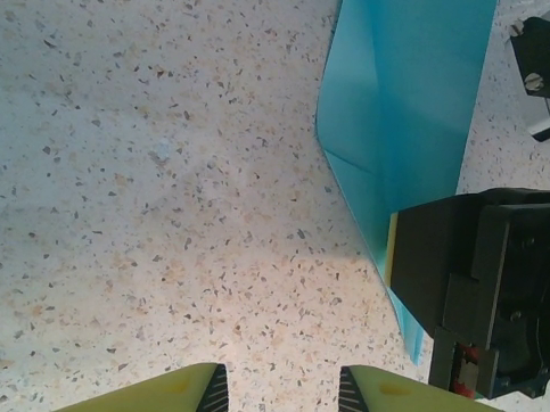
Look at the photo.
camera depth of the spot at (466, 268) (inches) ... 6
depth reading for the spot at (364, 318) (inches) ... 9
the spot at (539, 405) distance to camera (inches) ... 12
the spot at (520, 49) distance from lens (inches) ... 6
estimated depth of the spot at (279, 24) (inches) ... 8
